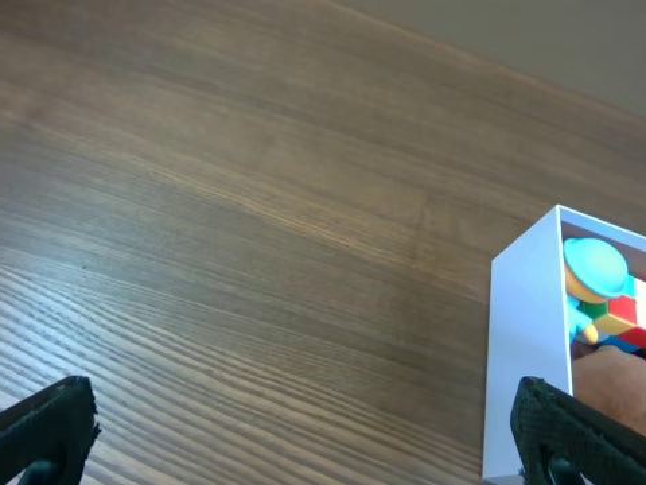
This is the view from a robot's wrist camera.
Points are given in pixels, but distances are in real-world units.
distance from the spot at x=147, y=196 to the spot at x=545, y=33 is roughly 52.8cm
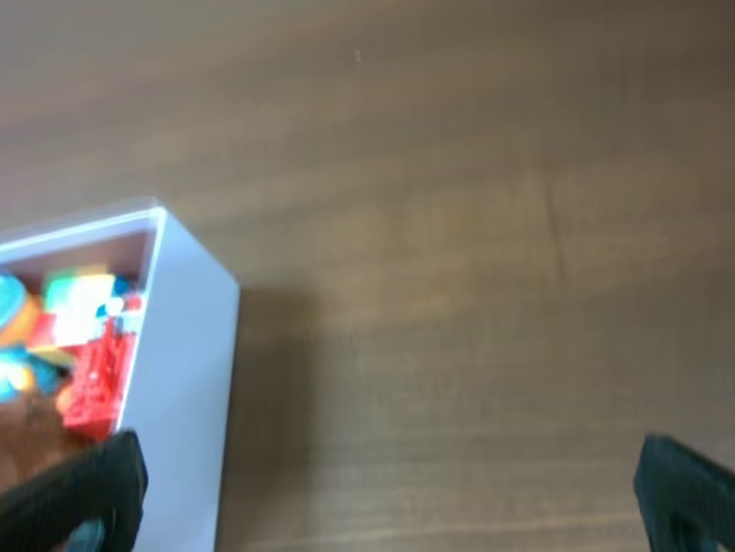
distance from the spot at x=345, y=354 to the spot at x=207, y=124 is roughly 29.3cm
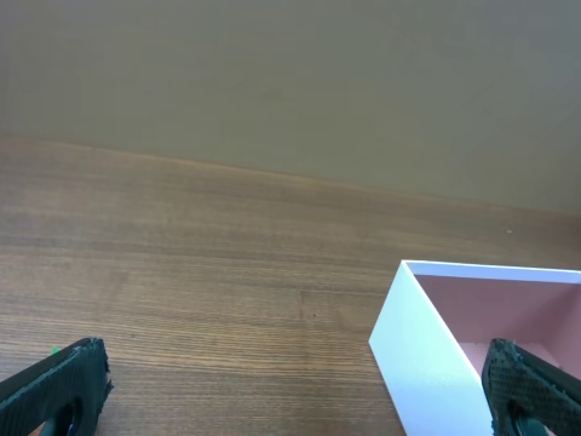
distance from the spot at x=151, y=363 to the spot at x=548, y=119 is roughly 66.9cm
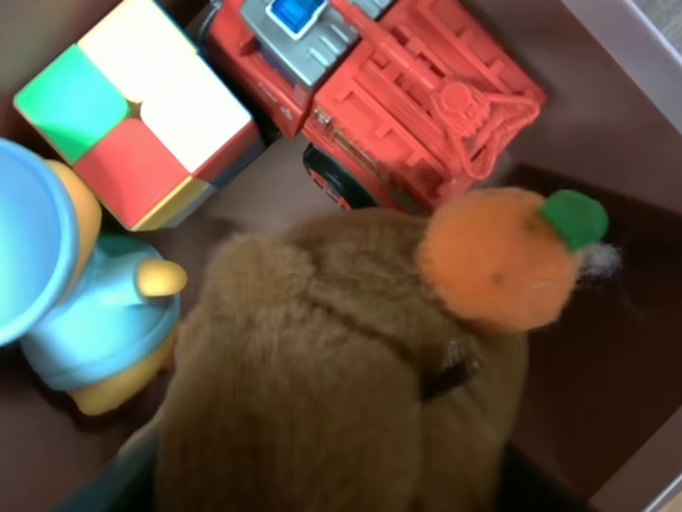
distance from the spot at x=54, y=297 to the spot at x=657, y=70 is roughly 15.4cm
